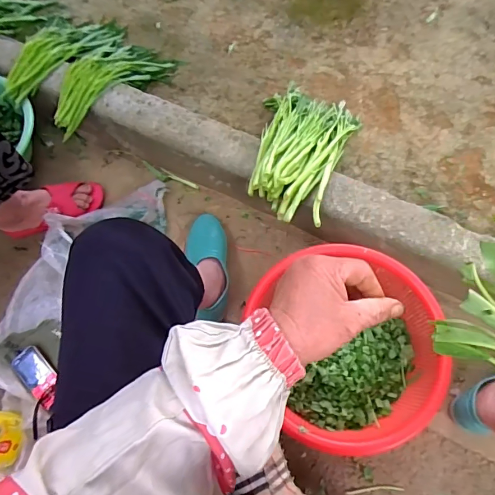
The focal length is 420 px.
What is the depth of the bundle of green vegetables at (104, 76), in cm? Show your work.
Edges: (64, 133), (179, 62)
Physical size ≈ 30.8 cm
Size in pixels = √((179 - 64)² + (133 - 62)²) = 135 px
Depth = focal length × physical size / size in pixels = 420 × 30.8 / 135 = 95.8 cm
